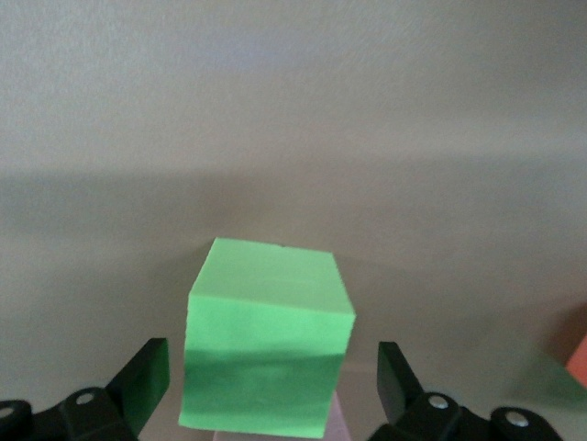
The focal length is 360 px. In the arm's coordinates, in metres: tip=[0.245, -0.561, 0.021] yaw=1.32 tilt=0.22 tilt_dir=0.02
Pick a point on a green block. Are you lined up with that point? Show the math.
Green block: pixel (271, 314)
Where the gripper would land: (274, 359)
Gap right in the image ≈ 0.001 m
Gap up in the image ≈ 0.043 m
Image right, in the arm's axes = (cos(yaw), sin(yaw)) = (cos(1.32), sin(1.32)) = (0.248, 0.969)
Image up, in the arm's axes = (-sin(yaw), cos(yaw)) = (-0.969, 0.248)
Move = gap right * image right + gap up * image up = 0.001 * (0.248, 0.969) + 0.043 * (-0.969, 0.248) = (-0.041, 0.012) m
Goal = tip + move = (0.245, -0.561) + (-0.041, 0.012) = (0.204, -0.549) m
Length of the move = sqrt((-0.041)^2 + 0.012^2) = 0.043 m
Lined up (within 0.02 m)? 0.043 >= 0.02, so no
